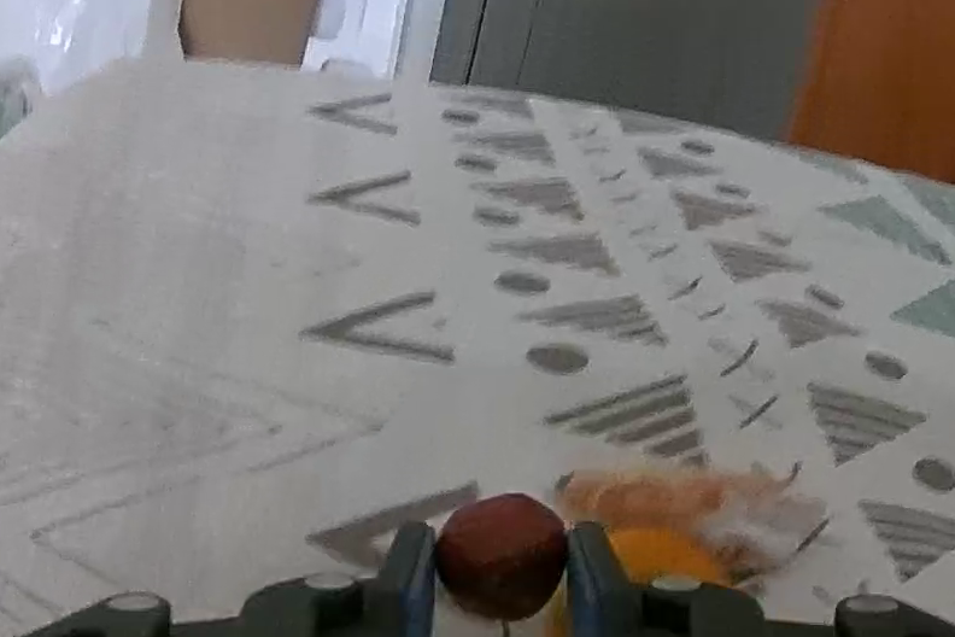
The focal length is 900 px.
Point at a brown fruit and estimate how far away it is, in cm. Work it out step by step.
Location: (504, 547)
Edges: (501, 496), (501, 620)
Span in pixels = 620 − 496 = 124 px
True span ≈ 2.0 cm
Distance = focal length × true span / span in pixels = 900 × 2.0 / 124 = 14.5 cm
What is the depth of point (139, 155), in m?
0.339
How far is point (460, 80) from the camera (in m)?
1.679
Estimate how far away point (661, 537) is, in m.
0.186
